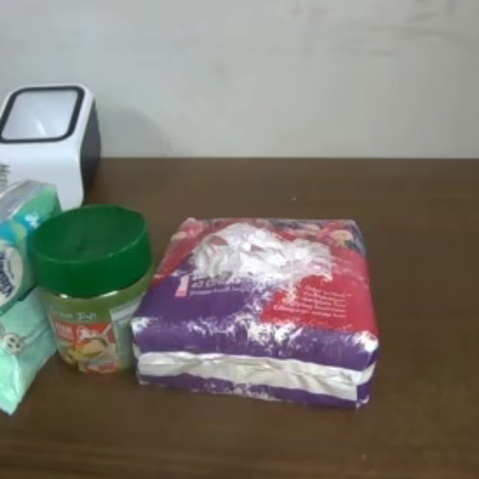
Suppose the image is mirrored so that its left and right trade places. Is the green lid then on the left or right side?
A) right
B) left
A
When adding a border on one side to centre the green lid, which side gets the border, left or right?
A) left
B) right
A
